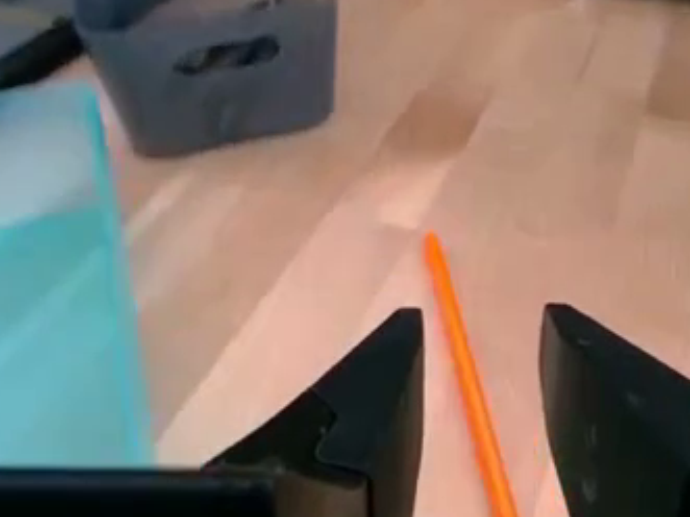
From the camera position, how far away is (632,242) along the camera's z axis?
1.093 feet

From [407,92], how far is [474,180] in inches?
3.93

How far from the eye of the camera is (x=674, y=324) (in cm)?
29.4

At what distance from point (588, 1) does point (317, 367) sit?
1.371 feet

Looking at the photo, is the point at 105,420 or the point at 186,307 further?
the point at 186,307

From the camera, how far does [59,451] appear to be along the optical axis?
26.8 centimetres

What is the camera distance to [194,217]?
36.3cm

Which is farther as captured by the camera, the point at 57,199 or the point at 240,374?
the point at 57,199

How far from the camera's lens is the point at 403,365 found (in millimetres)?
84

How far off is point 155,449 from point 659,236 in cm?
25.7

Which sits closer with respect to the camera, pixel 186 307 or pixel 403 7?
pixel 186 307

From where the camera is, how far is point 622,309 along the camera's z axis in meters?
0.302

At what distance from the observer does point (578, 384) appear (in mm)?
82

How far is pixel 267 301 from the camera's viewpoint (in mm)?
319

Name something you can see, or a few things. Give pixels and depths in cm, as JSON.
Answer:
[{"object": "orange pencil", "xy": [470, 388], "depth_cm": 27.2}]

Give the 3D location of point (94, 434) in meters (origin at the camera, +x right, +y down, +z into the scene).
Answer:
(-0.096, 0.068, 0.273)

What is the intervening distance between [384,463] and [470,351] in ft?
0.751

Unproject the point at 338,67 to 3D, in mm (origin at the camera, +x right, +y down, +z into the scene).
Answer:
(-4, -134, 470)
